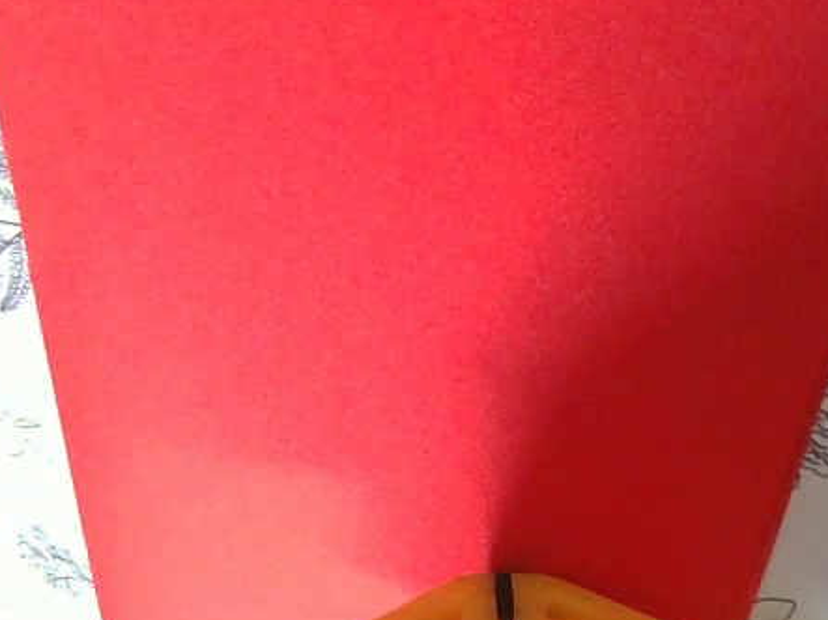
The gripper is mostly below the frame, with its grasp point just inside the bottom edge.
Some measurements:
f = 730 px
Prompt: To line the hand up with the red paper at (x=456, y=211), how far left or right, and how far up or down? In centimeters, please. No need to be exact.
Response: left by 1 / up by 5

